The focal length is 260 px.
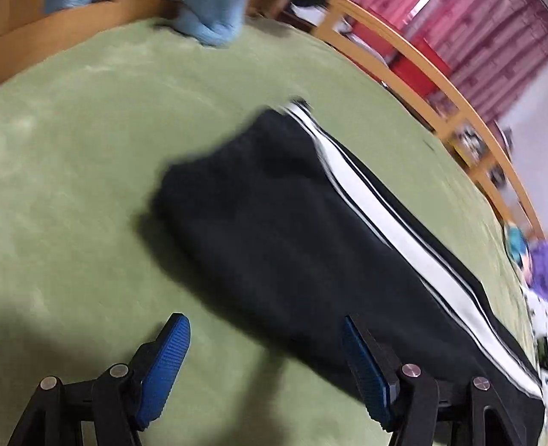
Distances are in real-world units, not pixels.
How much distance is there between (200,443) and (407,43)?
1.182 metres

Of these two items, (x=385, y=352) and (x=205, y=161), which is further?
(x=205, y=161)

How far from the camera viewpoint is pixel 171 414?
0.095m

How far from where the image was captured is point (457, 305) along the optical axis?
0.820 ft

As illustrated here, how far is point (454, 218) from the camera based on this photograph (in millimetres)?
528

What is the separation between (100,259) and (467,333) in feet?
1.215

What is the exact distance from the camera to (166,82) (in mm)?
253

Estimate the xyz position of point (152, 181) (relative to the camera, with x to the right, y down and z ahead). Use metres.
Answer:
(-0.084, -0.031, 0.170)

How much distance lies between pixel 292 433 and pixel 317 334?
0.064m

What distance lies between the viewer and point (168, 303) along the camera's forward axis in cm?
12.9

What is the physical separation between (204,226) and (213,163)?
60 millimetres

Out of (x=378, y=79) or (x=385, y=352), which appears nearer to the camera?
(x=385, y=352)

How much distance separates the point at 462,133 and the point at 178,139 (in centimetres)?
213.2

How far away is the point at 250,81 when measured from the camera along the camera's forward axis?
0.360m

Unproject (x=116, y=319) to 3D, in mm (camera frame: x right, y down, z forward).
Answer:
(-79, 47, 109)

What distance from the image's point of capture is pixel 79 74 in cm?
19.4

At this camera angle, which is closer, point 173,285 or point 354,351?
point 354,351

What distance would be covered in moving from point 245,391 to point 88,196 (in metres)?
0.150

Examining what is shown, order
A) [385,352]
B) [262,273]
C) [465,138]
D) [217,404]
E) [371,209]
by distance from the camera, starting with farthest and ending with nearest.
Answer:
[465,138], [371,209], [262,273], [217,404], [385,352]

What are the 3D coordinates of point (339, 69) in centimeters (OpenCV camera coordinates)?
(21.9, -51.9, 76.2)

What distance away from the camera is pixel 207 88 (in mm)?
286

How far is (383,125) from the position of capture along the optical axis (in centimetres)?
59.7

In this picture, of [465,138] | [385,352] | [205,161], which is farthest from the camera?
[465,138]
